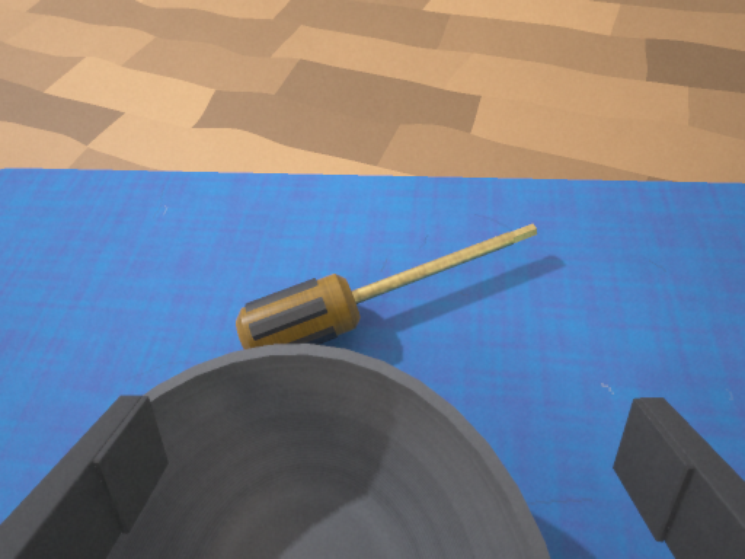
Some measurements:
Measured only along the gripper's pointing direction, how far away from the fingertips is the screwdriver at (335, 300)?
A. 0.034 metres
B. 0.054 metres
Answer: B
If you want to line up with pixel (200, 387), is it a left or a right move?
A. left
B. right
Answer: A
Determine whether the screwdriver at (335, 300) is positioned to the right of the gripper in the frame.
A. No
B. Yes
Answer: A
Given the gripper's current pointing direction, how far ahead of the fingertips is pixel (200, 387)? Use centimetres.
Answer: 1.7 centimetres
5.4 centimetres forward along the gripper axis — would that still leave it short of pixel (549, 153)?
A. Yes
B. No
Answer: A
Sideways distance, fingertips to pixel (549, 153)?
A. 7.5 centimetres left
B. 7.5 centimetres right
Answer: B
